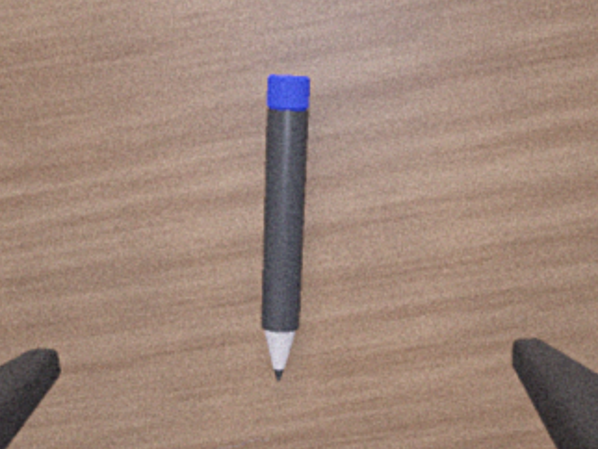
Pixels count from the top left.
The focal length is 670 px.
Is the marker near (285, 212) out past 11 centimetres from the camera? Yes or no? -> yes
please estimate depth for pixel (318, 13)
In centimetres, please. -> Depth: 22.4 centimetres.
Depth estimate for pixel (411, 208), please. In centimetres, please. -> The camera is 23.7 centimetres from pixel (411, 208).
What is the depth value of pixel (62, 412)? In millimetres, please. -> Pixel (62, 412) sits about 257 millimetres away.
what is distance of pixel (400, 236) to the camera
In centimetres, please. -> 24.0 centimetres or so.
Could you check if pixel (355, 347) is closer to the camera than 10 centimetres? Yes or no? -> no
